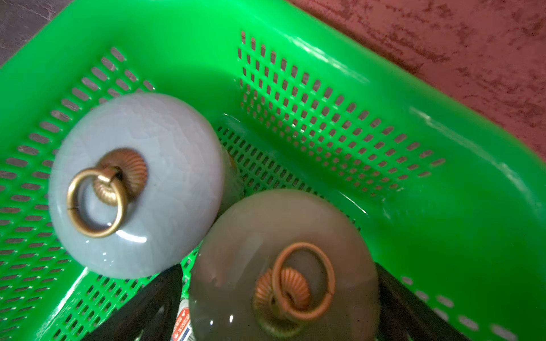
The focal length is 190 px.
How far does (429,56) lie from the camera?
6.28 inches

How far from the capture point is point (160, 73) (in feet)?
0.436

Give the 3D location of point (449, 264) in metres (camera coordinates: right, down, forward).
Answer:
(0.104, 0.052, 0.110)

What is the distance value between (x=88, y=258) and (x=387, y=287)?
12.3cm

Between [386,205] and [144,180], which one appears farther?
[386,205]

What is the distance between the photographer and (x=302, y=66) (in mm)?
102

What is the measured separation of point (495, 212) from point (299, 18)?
0.418 ft

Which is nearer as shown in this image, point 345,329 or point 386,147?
point 345,329

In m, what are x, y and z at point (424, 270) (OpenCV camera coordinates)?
(0.099, 0.062, 0.123)

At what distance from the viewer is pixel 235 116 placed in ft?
0.587

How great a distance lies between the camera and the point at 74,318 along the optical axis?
0.152 metres

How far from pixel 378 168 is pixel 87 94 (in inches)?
7.13

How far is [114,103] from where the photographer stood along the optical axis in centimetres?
9.0

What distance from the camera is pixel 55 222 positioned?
0.271 feet

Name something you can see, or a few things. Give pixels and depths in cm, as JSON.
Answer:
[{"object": "greenish canister", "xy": [283, 236], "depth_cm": 7.6}, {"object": "green basket", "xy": [473, 207], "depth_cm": 9.6}]

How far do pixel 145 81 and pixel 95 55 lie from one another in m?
0.028

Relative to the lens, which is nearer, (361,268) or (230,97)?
(361,268)

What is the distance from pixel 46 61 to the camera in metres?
0.092
